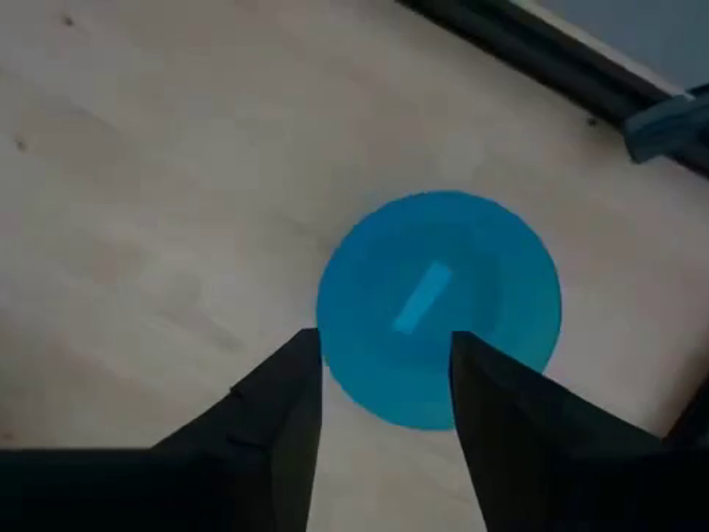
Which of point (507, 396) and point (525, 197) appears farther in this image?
point (525, 197)

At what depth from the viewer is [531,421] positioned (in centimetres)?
6.6

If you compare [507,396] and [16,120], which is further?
[16,120]

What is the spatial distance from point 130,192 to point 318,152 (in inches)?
4.21

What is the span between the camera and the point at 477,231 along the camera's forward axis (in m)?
0.247

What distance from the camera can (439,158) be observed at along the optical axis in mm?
268

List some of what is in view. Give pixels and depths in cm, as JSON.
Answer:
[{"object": "small teal bowl", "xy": [439, 308], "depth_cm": 27.9}]

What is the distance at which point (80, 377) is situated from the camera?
0.279m

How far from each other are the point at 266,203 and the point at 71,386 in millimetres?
162

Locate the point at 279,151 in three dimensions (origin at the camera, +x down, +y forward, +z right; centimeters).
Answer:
(-6.3, 26.3, -4.1)

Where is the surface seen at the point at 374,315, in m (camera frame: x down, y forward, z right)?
(0.028, 0.275, 0.011)

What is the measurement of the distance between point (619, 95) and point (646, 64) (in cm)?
3.1

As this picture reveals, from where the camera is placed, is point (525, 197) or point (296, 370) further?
point (525, 197)

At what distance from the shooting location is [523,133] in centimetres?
26.8

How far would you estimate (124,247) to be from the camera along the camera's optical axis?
267 millimetres

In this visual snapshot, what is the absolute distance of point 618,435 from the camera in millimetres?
62

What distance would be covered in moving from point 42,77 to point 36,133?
0.030 m

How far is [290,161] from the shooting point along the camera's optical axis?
264mm
